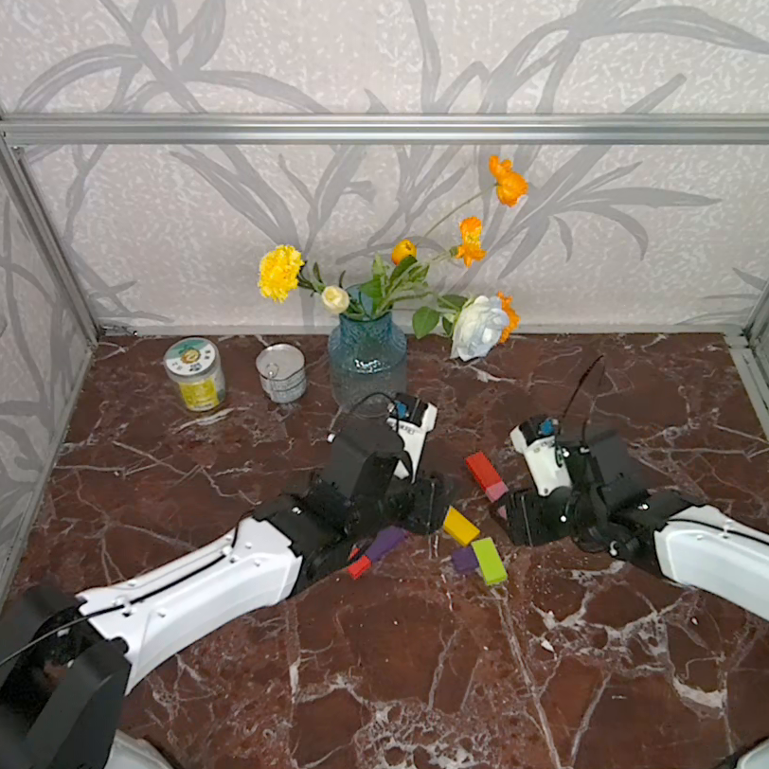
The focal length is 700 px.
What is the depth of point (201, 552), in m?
0.55
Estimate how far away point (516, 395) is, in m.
1.15
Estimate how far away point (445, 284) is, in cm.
120.5
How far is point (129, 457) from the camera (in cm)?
106.6
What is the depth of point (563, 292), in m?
1.22
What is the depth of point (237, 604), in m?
0.55
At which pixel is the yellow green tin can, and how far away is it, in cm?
(197, 365), 107.0 cm
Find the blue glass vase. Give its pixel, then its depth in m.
(369, 356), 1.037 m
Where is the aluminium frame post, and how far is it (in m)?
(47, 238), 1.080 m
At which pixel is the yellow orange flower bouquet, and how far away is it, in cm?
(477, 324), 85.1 cm
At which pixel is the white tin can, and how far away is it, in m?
(280, 365), 1.107 m
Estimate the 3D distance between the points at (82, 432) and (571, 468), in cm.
77.2
